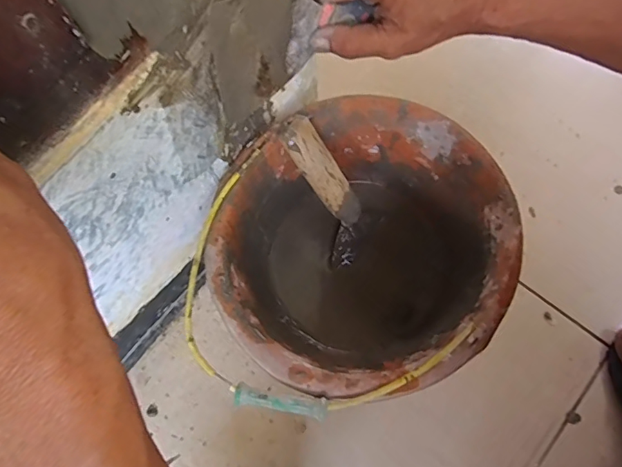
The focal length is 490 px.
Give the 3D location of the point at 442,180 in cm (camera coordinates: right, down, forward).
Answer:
(14.4, -5.8, 53.3)

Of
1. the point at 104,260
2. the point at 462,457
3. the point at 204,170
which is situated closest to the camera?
the point at 104,260

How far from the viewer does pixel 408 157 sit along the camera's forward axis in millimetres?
537

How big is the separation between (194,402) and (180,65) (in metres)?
0.419

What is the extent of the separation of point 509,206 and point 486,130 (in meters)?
0.273

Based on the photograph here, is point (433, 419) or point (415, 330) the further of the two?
point (433, 419)

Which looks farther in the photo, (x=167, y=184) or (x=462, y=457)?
(x=462, y=457)

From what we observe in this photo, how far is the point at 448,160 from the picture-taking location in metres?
0.500

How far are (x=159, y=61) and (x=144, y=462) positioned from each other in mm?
237

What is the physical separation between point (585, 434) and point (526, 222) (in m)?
0.268

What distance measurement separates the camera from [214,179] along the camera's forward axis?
0.482 m

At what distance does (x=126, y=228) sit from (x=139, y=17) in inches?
7.21

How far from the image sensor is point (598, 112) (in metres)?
0.666

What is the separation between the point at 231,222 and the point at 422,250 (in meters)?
0.253

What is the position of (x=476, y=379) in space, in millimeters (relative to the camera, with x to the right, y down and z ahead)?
(203, 179, 596)

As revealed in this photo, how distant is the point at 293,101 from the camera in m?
0.504

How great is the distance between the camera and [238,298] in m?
0.442

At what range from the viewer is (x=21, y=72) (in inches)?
9.07

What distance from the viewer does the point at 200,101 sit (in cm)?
37.6

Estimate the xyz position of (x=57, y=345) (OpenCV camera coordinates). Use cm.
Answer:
(-8.6, 3.8, 16.6)

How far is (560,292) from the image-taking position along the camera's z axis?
62.5 centimetres

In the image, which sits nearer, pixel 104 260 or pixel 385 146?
pixel 104 260

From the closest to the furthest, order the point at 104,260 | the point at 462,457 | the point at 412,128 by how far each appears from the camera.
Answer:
the point at 104,260 < the point at 412,128 < the point at 462,457
